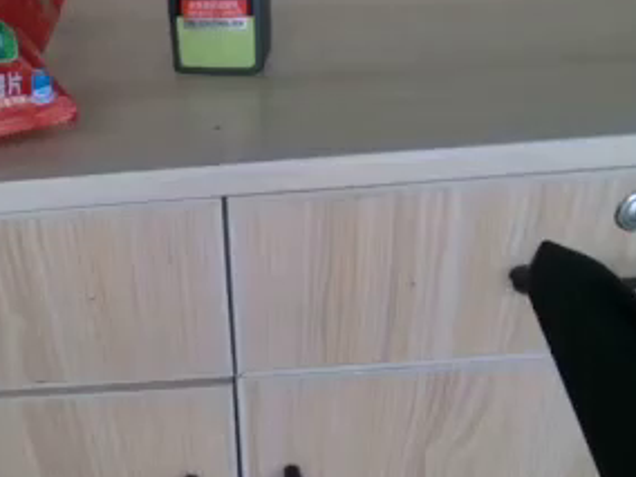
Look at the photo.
the spot at [603, 370] compared to the spot at [444, 431], nearer	The spot at [603, 370]
proximity winner the spot at [545, 460] vs the spot at [242, 251]	The spot at [242, 251]
depth at the spot at [395, 63]	52 cm
camera distance the spot at [14, 122] minus the spot at [572, 294]	27 cm
